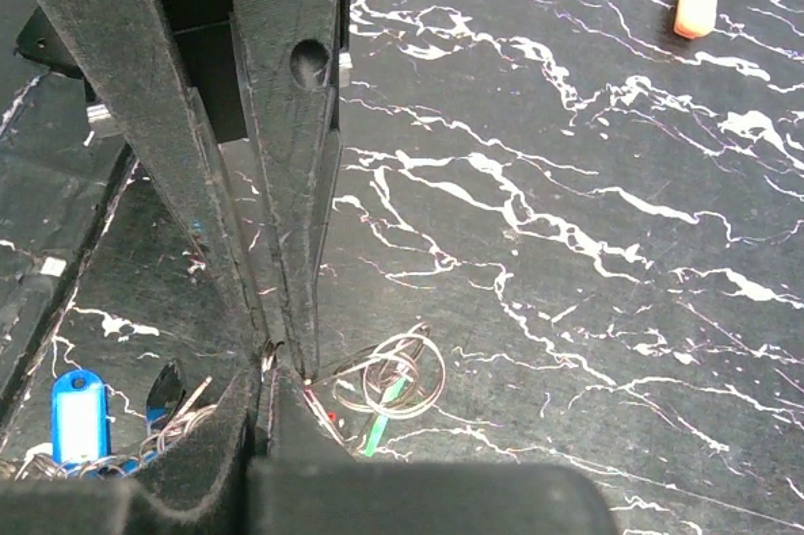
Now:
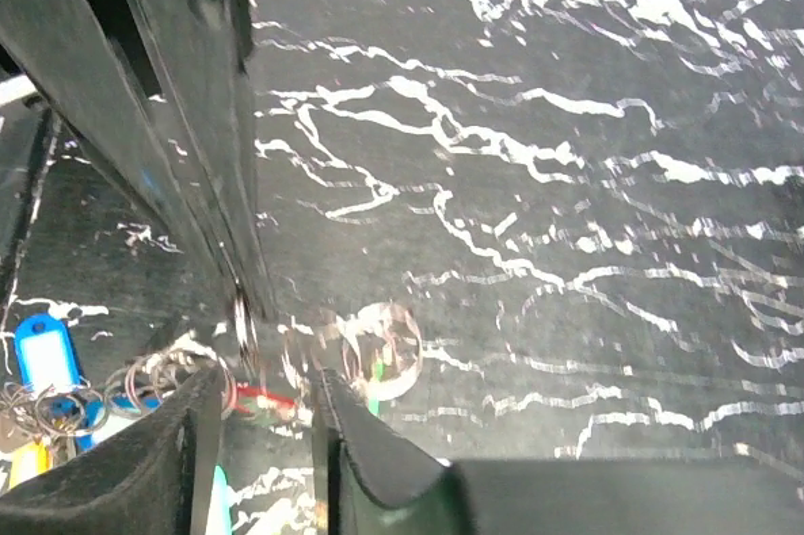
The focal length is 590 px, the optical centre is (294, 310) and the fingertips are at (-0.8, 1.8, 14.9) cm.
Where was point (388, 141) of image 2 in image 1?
[457, 213]
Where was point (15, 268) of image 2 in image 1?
[78, 276]
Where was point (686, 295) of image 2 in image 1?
[742, 417]
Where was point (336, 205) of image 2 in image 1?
[397, 267]
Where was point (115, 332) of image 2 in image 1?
[162, 355]
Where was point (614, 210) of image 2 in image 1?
[677, 317]
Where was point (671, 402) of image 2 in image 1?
[714, 530]
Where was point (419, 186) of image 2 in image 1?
[482, 262]
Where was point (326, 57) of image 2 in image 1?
[409, 123]
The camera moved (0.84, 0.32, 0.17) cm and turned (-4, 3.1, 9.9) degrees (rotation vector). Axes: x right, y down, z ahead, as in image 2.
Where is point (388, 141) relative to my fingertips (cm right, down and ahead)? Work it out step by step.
Match in image 1: (457, 213)
Lens distortion: small
Corrected for the turn = (457, 213) rotated by (4, -3.1, -9.9) degrees = (403, 148)
Parallax in x = 403 - 388 = 15 px
Pixels from centre = 403 - 294 = 109 px
Depth = (focal length * move right - pixels from centre * move ahead) / parallax = (590 * 0.84 - 109 * 0.17) / 15 = (495.6 - 18.53) / 15 = 477.07 / 15 = 31.8 cm
Right of the camera = (x - centre x) * depth / focal length = (388 - 294) * 31.8 / 590 = 5.1 cm
Down from the camera = (y - centre y) * depth / focal length = (141 - 310) * 31.8 / 590 = -9.1 cm
Offset = (right, down, depth) - fingertips = (5.1, -9.1, 31.8) - (-0.8, 1.8, 14.9) = (5.9, -10.9, 16.9) cm
Is that point where the fingertips would close? no
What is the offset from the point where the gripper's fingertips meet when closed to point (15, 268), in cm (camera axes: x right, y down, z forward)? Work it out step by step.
Match in image 1: (78, 276)
Lens distortion: small
Corrected for the turn = (78, 276) rotated by (4, -3.1, -9.9) degrees = (34, 275)
Parallax in x = 34 - 15 = 19 px
Pixels from centre = 34 - 294 = -260 px
Depth = (focal length * move right - pixels from centre * move ahead) / parallax = (590 * 0.84 - (-260) * 0.17) / 19 = (495.6 - (-44.2)) / 19 = 539.8 / 19 = 28.4 cm
Right of the camera = (x - centre x) * depth / focal length = (15 - 294) * 28.4 / 590 = -13.4 cm
Down from the camera = (y - centre y) * depth / focal length = (268 - 310) * 28.4 / 590 = -2.0 cm
Offset = (right, down, depth) - fingertips = (-13.4, -2.0, 28.4) - (-0.8, 1.8, 14.9) = (-12.6, -3.8, 13.5) cm
Is that point where the fingertips would close? no
